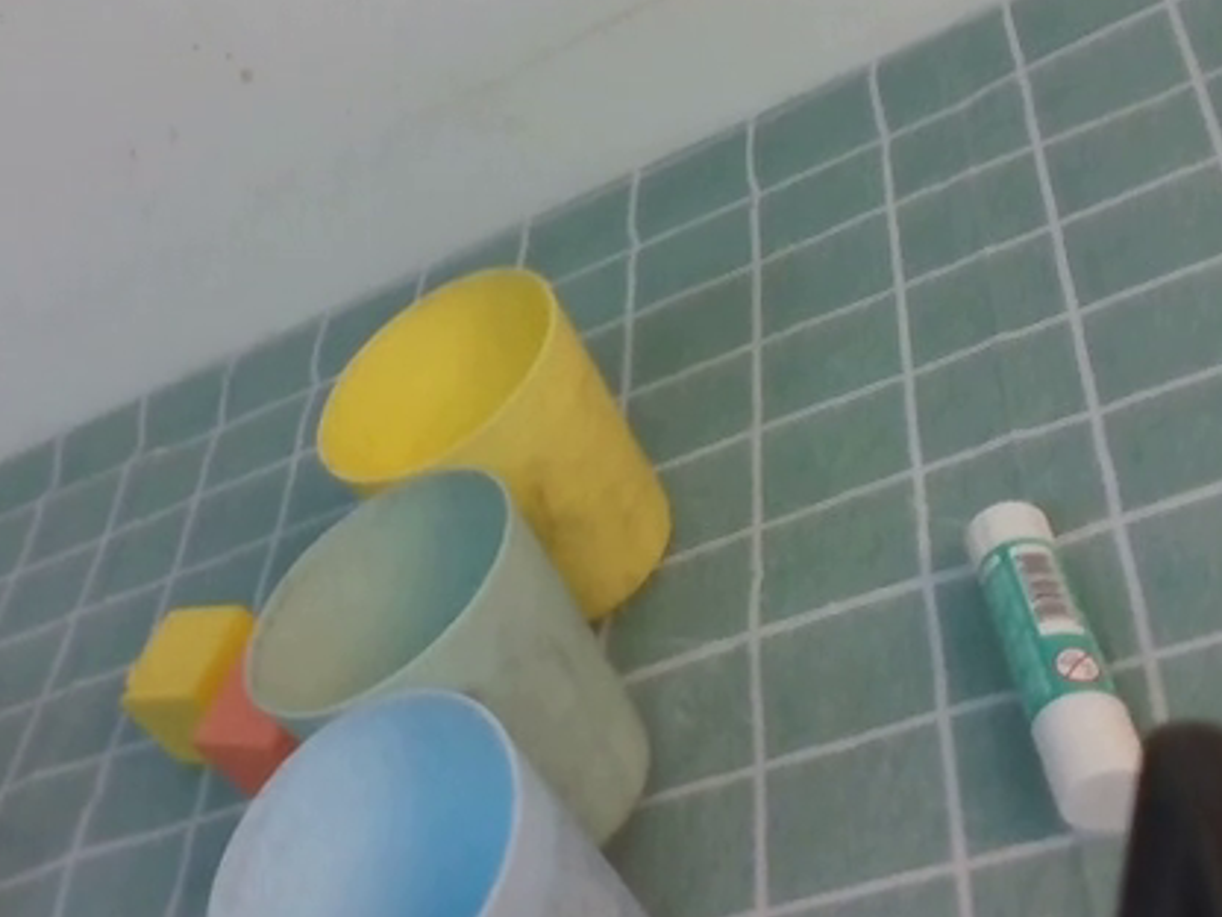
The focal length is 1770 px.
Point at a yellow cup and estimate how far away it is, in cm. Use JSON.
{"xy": [483, 380], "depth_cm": 51.7}
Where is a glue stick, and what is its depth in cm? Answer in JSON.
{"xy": [1082, 730], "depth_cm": 37.3}
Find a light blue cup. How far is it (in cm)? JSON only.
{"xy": [412, 892], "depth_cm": 39.9}
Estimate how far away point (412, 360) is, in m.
0.522
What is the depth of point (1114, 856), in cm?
37.0
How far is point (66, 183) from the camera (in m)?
0.666
